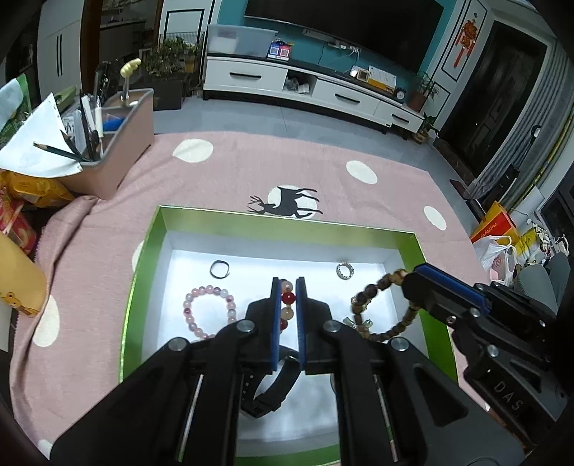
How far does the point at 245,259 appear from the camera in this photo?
23.7 centimetres

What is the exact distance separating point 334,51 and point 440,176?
1497mm

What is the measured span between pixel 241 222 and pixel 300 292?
105 mm

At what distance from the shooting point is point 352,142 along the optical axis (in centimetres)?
152.4

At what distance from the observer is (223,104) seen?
142.3 cm

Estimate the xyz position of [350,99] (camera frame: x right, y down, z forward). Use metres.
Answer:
(0.518, -1.043, 1.536)

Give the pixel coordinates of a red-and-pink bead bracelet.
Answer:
(288, 298)

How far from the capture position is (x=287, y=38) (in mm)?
1302

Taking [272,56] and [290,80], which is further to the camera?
[290,80]

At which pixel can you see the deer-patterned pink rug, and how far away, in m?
(287, 169), 0.359 m

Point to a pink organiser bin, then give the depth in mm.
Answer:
(118, 143), 219 mm

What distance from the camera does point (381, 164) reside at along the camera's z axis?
460mm

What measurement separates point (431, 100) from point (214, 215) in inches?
105.87

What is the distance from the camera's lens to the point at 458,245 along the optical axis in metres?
0.368

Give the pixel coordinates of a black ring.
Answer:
[220,269]

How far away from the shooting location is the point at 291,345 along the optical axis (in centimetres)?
19.1

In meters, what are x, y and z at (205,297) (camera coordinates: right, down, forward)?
(-0.081, 0.069, 0.199)

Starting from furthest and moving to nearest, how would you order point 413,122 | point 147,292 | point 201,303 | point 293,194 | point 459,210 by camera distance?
point 413,122 > point 459,210 > point 293,194 > point 201,303 > point 147,292

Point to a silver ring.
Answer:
[345,271]

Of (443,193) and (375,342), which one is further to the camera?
(443,193)

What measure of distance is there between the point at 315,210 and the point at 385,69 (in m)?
2.105

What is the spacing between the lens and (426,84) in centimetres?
156.3

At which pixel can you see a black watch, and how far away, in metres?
(275, 386), 0.158 metres
